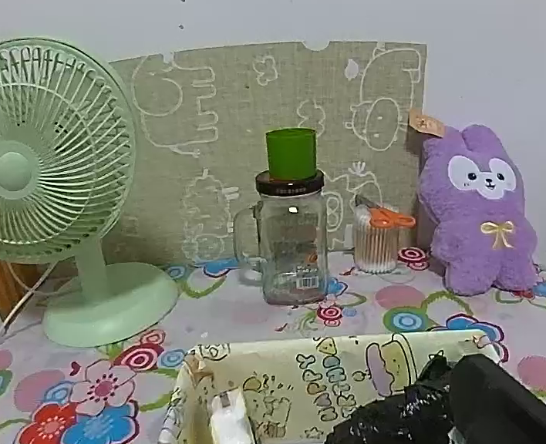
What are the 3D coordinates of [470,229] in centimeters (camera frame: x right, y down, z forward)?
(22.2, 0.3, 50.8)

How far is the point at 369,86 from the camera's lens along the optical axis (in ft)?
1.914

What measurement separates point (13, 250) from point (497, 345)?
0.482 meters

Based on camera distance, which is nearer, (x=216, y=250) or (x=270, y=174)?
(x=270, y=174)

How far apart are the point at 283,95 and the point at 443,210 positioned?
24.1 centimetres

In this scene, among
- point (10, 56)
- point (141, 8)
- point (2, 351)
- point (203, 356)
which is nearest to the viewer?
point (203, 356)

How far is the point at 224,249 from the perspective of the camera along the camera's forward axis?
0.652 meters

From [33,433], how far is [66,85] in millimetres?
297

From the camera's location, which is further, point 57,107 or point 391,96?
point 391,96

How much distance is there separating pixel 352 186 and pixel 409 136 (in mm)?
103

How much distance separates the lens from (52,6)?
1.728 ft

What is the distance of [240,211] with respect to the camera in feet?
2.083

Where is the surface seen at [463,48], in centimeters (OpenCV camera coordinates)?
(23.8, -23.9, 56.4)

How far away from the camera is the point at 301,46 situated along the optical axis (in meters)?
0.566

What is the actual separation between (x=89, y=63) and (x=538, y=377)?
0.480 meters

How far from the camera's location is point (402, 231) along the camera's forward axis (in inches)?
25.48

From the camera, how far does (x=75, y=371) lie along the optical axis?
0.436m

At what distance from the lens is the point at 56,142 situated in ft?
1.203

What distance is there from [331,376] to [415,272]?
0.320m

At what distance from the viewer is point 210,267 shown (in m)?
0.632

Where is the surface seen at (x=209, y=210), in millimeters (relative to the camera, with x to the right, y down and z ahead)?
(-85, -16, 634)

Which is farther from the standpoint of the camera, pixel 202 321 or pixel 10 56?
pixel 202 321

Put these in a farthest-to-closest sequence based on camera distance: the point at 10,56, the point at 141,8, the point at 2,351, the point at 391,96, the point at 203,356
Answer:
1. the point at 391,96
2. the point at 141,8
3. the point at 2,351
4. the point at 10,56
5. the point at 203,356
